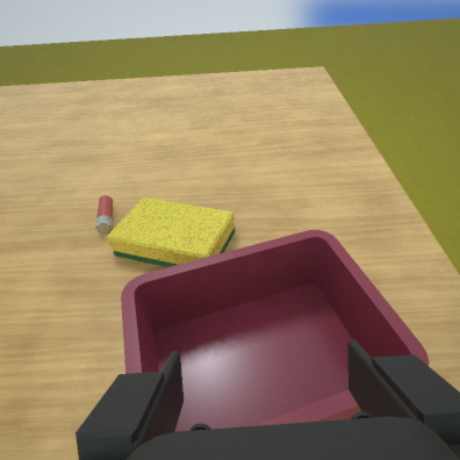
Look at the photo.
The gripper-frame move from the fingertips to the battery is 0.145m left, 0.056m up and 0.224m forward.
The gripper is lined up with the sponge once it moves 0.070m left and 0.041m up.
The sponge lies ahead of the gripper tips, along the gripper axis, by 0.176m.
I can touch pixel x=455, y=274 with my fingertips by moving 0.168m right, 0.008m up and 0.146m forward.
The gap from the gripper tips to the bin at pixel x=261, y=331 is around 0.116m.
